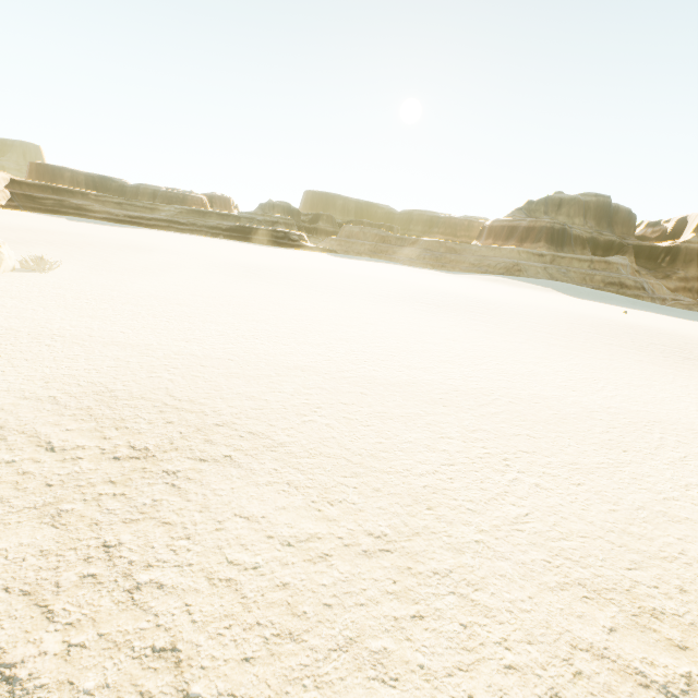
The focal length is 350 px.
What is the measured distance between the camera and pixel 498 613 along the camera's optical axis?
3.50 meters

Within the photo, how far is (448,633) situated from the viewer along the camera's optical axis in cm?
325

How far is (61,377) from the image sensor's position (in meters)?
7.03

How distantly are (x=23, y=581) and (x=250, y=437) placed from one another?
307cm

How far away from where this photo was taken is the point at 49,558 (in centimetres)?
341

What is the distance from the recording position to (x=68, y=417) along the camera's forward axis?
5750 mm

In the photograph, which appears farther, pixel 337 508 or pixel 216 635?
pixel 337 508

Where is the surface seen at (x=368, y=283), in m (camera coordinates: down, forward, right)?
(-6.71, 35.47, 1.94)

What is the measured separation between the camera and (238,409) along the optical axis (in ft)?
22.2

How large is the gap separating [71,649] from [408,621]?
2808 mm

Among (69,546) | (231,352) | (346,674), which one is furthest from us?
(231,352)

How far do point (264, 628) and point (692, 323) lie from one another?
190 feet

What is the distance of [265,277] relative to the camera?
28062 mm

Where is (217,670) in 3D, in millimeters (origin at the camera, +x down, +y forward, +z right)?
(2520, 2738, -1031)

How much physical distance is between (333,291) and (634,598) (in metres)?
23.0

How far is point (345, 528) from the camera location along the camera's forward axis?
4.29 meters

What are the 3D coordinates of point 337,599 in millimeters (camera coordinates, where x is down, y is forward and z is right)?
(2450, 3416, -112)

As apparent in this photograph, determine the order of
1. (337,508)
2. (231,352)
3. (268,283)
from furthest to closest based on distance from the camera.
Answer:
(268,283), (231,352), (337,508)

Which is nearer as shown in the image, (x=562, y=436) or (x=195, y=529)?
(x=195, y=529)

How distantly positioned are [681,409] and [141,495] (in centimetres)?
1388

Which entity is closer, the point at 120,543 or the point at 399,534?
the point at 120,543

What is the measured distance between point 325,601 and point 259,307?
1439 centimetres

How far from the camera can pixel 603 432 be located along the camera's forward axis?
806 centimetres
